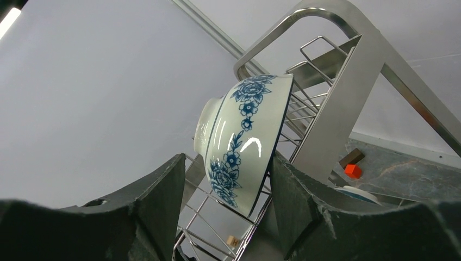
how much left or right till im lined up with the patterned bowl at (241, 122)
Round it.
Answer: right: 0.01 m
